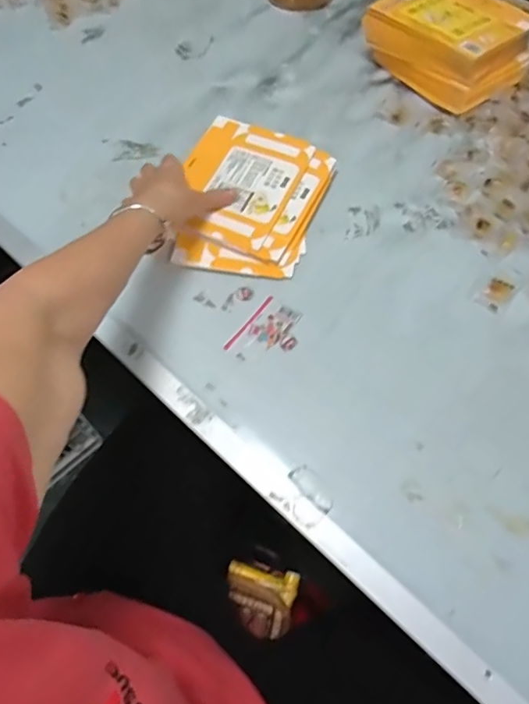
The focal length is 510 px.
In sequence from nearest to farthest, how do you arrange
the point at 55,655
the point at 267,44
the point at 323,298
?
the point at 55,655
the point at 323,298
the point at 267,44

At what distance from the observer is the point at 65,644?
237mm

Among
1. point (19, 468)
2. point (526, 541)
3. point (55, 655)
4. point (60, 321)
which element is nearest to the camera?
point (55, 655)

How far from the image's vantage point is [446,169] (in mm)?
605

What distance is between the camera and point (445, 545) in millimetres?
434

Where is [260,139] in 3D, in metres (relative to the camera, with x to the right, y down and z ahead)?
(-0.005, -0.263, 0.618)

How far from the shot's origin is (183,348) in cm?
52.8

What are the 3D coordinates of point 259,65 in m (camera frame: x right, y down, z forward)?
(-0.007, -0.411, 0.714)

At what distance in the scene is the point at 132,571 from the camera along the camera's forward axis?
1.750ft

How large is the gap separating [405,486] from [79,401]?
289mm

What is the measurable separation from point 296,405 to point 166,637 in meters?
0.224

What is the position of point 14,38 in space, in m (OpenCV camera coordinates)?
(-0.387, -0.485, 0.768)

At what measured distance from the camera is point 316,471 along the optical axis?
470 millimetres

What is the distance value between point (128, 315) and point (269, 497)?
0.783 ft

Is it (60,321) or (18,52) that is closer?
(60,321)

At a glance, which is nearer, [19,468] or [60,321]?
[19,468]

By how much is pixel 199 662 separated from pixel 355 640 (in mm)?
157

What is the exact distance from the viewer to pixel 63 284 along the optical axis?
365 millimetres

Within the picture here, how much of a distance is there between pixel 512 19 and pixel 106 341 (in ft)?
2.108

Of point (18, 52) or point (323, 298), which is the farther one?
point (18, 52)

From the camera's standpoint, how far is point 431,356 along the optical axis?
51.1cm

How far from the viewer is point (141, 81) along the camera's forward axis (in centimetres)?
72.6

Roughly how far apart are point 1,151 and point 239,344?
0.439 m
